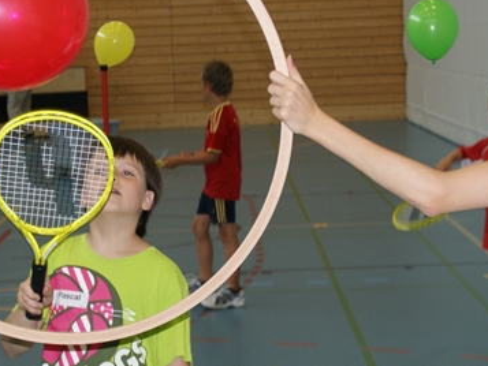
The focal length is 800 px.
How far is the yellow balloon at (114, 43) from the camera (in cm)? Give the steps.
Edge pixels: (114, 20), (114, 65)
Physical size ≈ 26.3 cm
Apparent size = 65 - 20 = 45 px
Depth = focal length · physical size / apparent size = 800 · 26.3 / 45 = 467.6 cm
